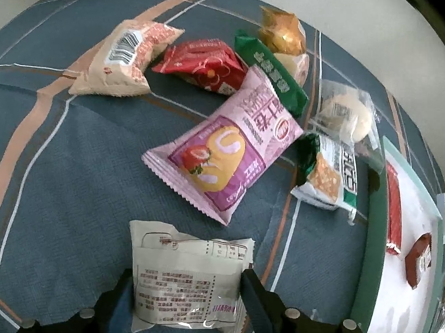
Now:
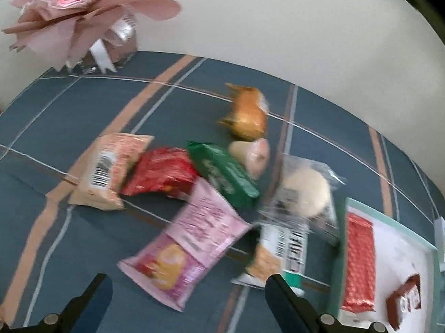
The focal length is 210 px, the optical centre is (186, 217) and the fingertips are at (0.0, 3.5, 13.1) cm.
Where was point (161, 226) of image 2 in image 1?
[197, 118]
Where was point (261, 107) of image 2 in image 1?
[300, 31]
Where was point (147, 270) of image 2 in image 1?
[191, 161]
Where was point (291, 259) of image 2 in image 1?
[348, 176]
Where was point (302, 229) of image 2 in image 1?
[351, 150]
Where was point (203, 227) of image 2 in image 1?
[265, 114]
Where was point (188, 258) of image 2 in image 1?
[248, 147]
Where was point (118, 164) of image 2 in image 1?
[143, 46]
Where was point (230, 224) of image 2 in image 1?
[290, 121]
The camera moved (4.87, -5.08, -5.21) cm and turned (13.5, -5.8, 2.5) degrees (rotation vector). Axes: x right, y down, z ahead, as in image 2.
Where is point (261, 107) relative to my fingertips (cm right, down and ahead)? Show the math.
Same point in image 1: (300, 31)
Lens distortion: too large to triangulate
Estimated depth ≈ 23.2 cm
Right of the camera ≈ 9.7 cm
Down from the camera ≈ -14.3 cm
From the fingertips = (right, down, depth) - fingertips = (9.7, -14.3, 23.2) - (0.0, 3.5, 13.1) = (9.7, -17.8, 10.1) cm
Between the fingers? no
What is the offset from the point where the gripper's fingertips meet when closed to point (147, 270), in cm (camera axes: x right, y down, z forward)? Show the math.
Same point in image 1: (191, 161)
Lens distortion: small
Without the rotation = (191, 161) rotated by (-13.5, 5.8, -2.5) degrees = (211, 211)
Disparity in x = 211 - 147 = 64 px
Pixels from centre = 211 - 186 = 25 px
Depth = (focal length * move right - pixels from centre * move ahead) / disparity = (210 * 4.87 - 25 * (-5.21)) / 64 = (1022.7 - (-130.25)) / 64 = 1152.95 / 64 = 18.0 cm
Right of the camera ≈ -3.4 cm
Down from the camera ≈ 4.7 cm
From the fingertips = (right, down, depth) - fingertips = (-3.4, 4.7, 18.0) - (0.0, 3.5, 13.1) = (-3.4, 1.2, 4.9) cm
Between the fingers? no
